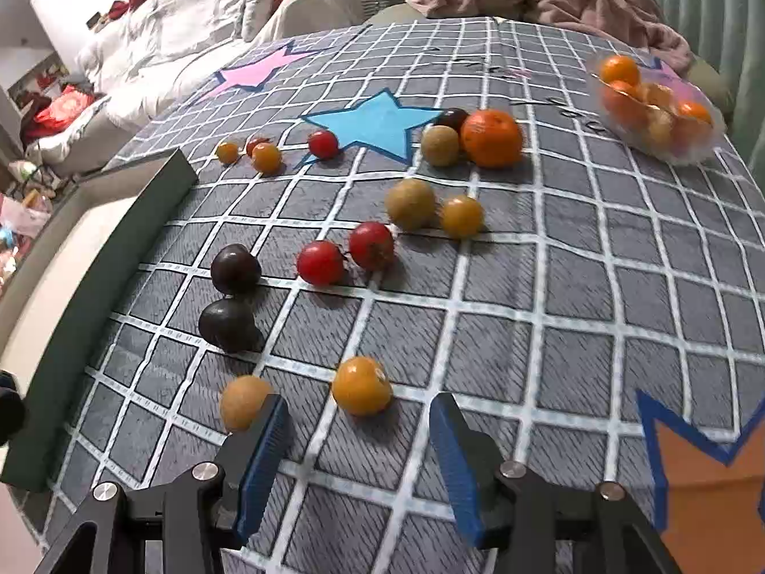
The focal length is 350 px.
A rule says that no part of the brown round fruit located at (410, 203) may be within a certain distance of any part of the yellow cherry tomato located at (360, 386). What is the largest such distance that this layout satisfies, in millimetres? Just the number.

75

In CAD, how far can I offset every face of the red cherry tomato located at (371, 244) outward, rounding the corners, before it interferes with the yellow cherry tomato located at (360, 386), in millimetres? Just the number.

50

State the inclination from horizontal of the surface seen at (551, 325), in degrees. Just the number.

0

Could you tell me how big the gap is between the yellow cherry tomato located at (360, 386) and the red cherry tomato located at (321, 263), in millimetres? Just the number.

48

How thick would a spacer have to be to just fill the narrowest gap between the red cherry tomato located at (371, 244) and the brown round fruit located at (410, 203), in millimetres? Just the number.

13

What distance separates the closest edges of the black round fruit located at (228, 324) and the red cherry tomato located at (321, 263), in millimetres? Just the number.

29

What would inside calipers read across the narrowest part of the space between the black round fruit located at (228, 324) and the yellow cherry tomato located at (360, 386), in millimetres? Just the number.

52

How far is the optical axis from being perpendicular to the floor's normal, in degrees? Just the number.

54

